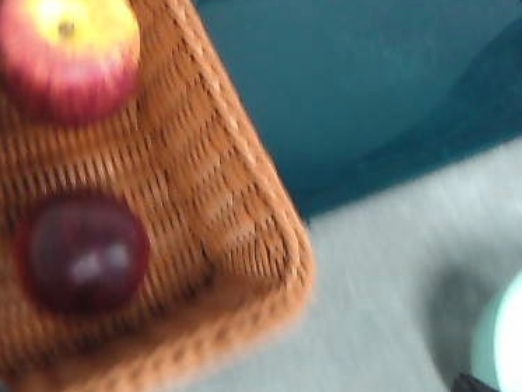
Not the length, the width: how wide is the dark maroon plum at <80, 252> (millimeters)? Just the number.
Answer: 55
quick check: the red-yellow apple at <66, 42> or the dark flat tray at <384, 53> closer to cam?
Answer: red-yellow apple
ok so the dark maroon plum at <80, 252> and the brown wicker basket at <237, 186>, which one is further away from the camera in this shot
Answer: brown wicker basket
